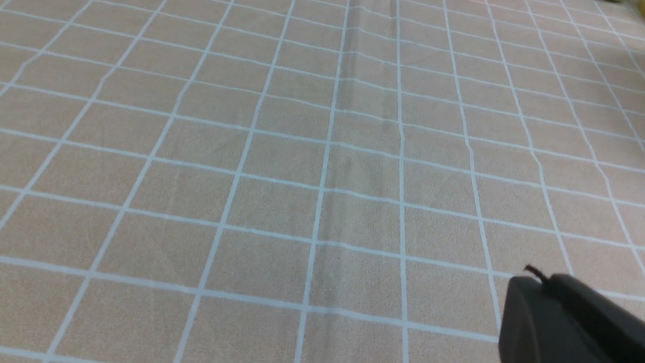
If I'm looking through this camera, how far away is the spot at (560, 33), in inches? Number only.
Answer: 20.6
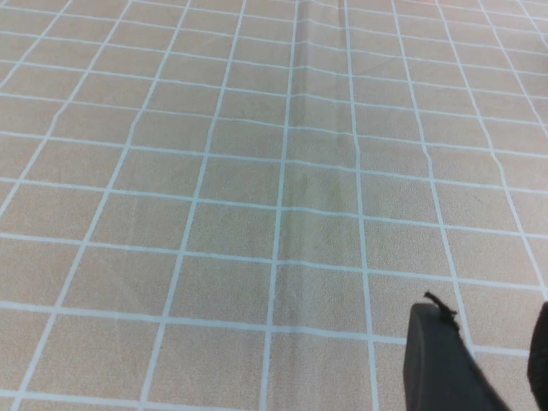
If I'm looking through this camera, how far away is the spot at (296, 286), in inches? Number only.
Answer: 10.2
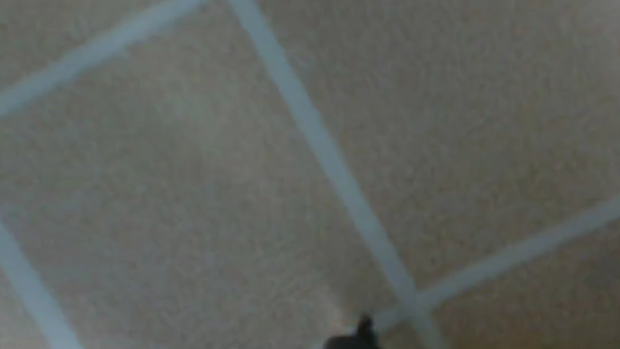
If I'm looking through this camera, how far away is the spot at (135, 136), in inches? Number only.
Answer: 4.8
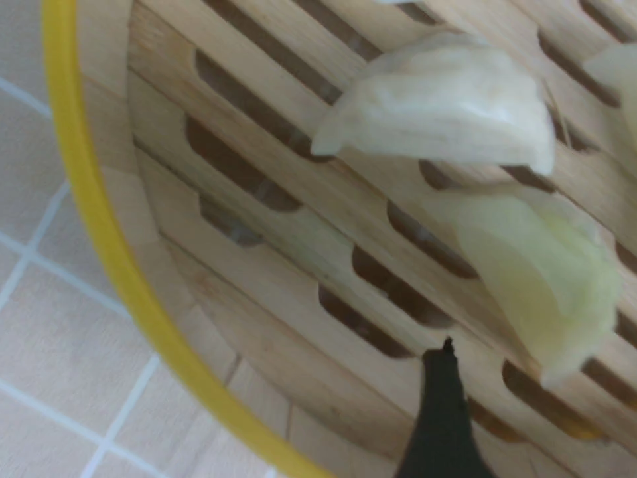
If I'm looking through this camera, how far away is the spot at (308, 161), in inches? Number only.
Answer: 6.1
